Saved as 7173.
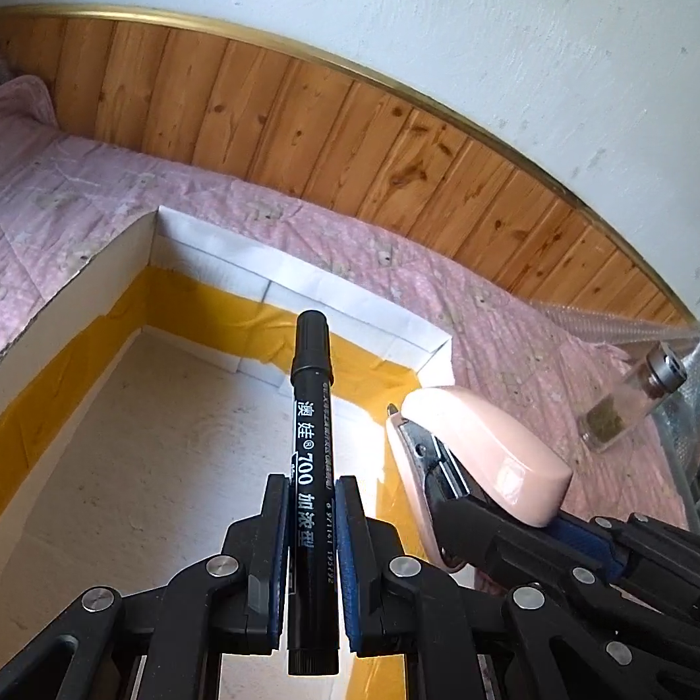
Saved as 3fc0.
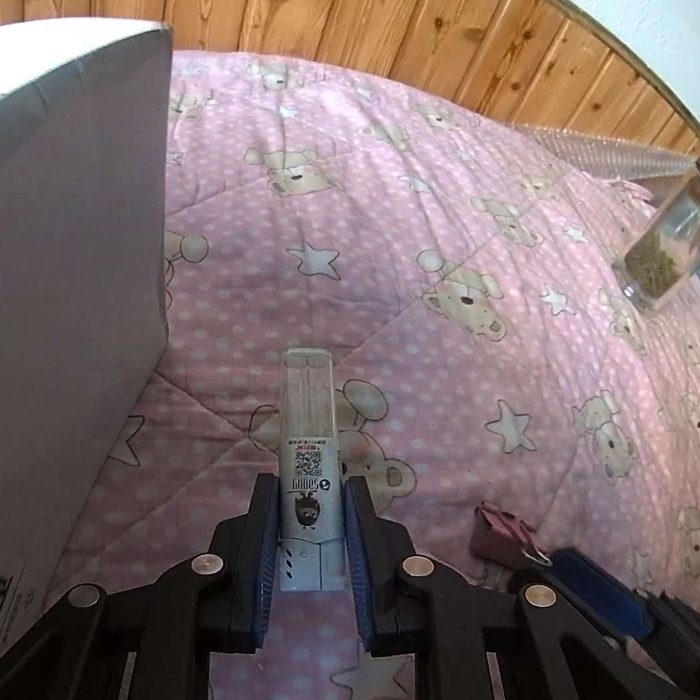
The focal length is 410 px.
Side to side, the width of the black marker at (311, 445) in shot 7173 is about 0.5 inches.
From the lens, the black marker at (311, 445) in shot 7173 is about 5.0 inches away.
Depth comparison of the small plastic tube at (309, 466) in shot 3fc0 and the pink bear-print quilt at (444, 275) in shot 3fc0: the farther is the pink bear-print quilt.
